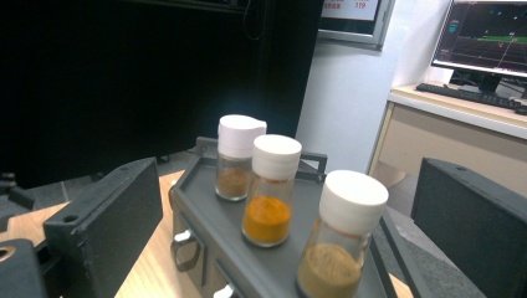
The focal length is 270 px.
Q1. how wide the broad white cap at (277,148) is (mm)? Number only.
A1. 51

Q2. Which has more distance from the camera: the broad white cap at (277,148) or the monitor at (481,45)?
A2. monitor

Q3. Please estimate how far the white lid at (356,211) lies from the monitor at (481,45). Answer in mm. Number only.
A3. 1804

